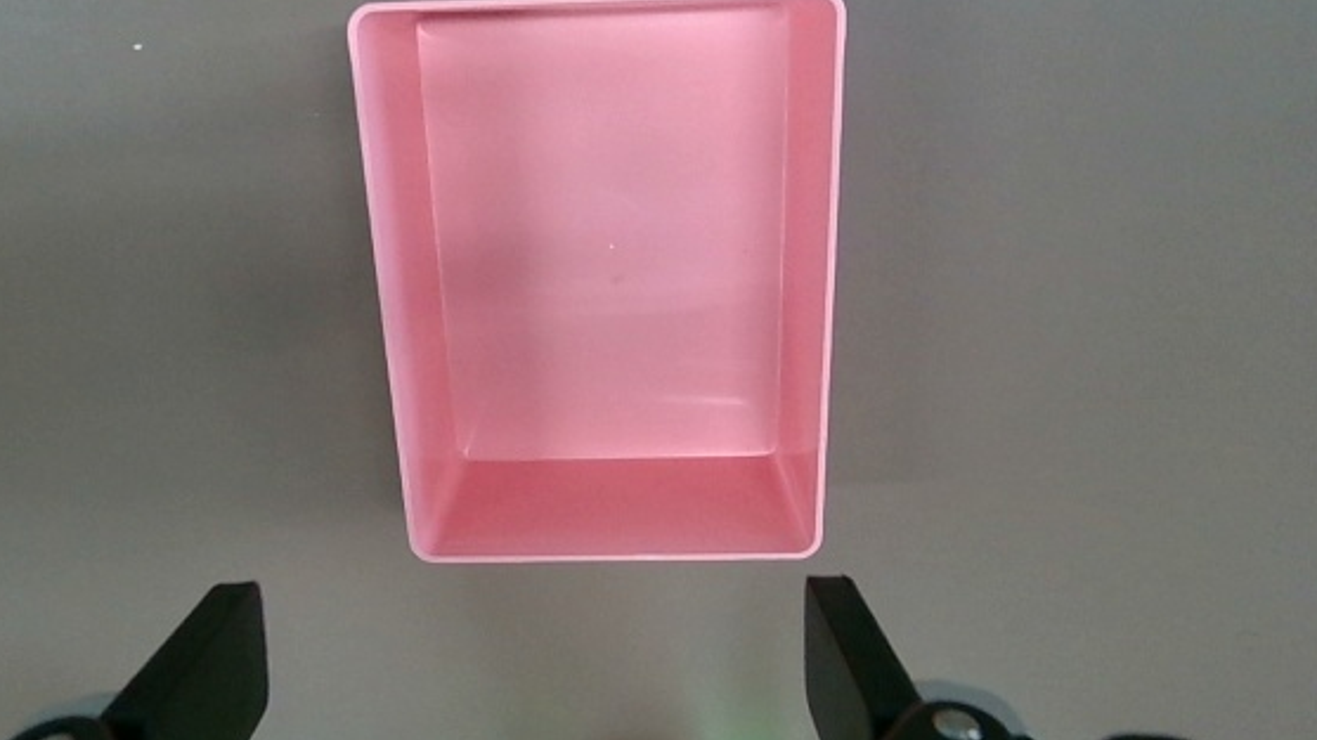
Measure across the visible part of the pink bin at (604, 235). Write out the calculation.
Actual size ≈ 24.4 cm
Opposite edges: (376, 277), (833, 272)
Size in the image = √((833 − 376)² + (277 − 272)²) = 457 px
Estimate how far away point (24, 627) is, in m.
0.696
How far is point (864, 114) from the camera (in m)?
0.545
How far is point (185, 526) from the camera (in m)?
0.660
